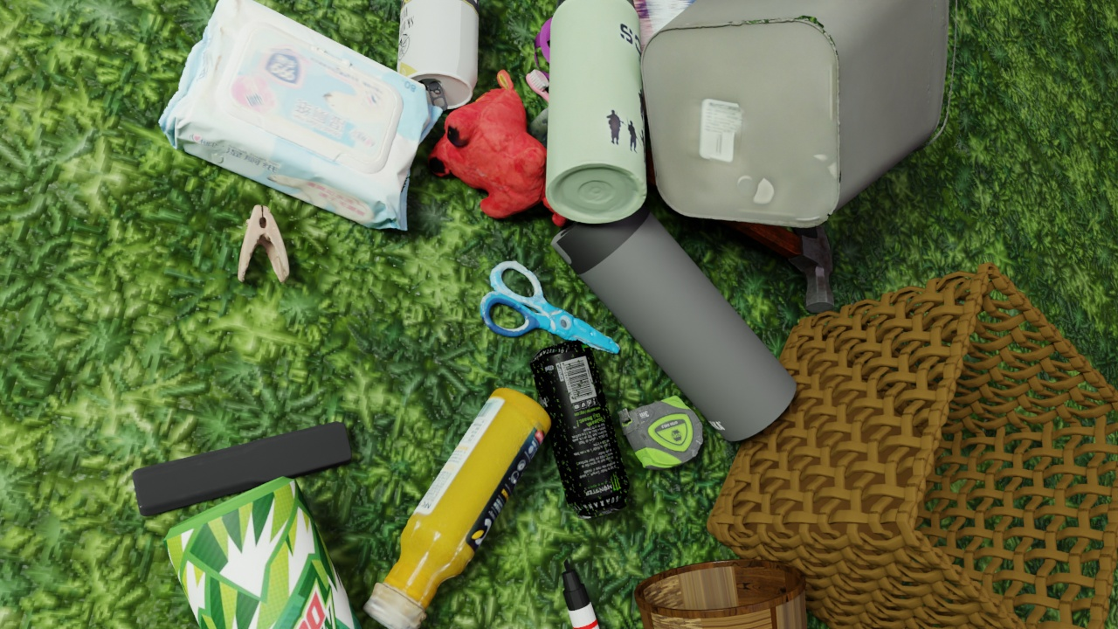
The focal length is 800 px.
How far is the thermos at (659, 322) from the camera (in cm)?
69.8
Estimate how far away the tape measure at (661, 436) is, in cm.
69.3
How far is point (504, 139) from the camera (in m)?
0.62
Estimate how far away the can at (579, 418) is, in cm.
64.5
